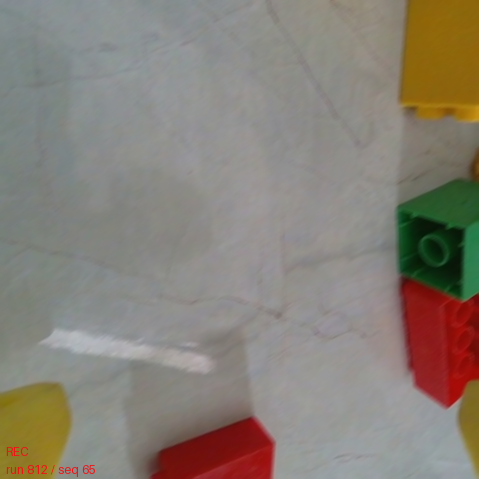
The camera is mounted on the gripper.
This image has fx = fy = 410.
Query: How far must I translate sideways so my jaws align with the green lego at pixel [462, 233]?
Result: 7.5 cm right or so.
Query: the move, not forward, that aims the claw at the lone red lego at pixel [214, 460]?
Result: Roughly 1.6 cm left and 5.3 cm down.
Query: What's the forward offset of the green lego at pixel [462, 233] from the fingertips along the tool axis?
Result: 6.9 cm in the pointing direction.
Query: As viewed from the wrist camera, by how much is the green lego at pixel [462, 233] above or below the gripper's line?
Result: Moving 1.2 cm up aligns it.
